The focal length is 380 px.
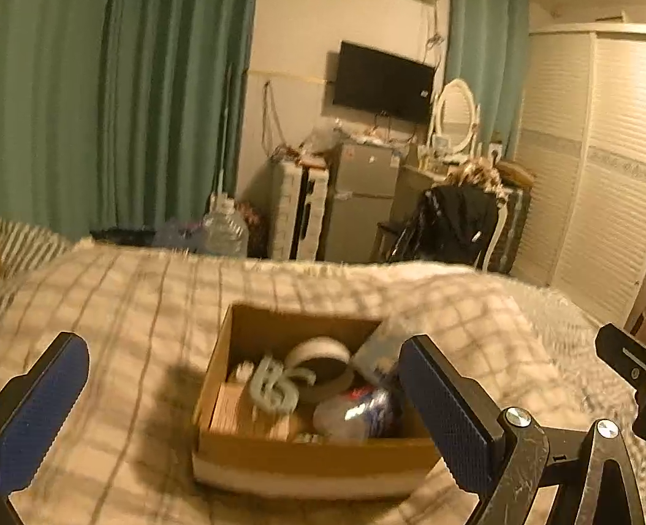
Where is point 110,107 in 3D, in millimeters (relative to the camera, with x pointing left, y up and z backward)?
(1261, 944, -1880)

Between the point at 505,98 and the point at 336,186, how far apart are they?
174.3 cm

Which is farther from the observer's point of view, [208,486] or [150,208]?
[150,208]

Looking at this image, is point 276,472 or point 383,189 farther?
point 383,189

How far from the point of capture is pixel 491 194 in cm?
158.0

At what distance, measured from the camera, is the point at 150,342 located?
1.338 ft

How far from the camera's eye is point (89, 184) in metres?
1.878

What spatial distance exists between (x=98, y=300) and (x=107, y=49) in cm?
210.5

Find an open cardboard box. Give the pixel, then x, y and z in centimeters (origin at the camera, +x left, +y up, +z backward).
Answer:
(307,457), at (0.5, -15.0, -26.5)

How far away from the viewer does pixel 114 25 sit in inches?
66.04

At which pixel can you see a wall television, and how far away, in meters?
[383, 83], 2.286 meters

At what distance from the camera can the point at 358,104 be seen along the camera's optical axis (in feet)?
7.592

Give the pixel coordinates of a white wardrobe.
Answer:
(607,153)

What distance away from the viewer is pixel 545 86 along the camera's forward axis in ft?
7.815

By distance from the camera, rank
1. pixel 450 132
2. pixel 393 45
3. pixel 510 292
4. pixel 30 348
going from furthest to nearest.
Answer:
pixel 450 132 > pixel 393 45 > pixel 510 292 > pixel 30 348

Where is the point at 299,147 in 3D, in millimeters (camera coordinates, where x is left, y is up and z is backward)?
(139, 736, -2349)

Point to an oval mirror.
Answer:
[455, 113]

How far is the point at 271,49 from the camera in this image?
2.083m

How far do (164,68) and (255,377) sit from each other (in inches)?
86.68

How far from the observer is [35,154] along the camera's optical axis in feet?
3.689

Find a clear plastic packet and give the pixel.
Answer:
(353,414)

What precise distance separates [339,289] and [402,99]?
2132 mm

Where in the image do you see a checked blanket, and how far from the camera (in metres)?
(135, 515), 0.206 metres
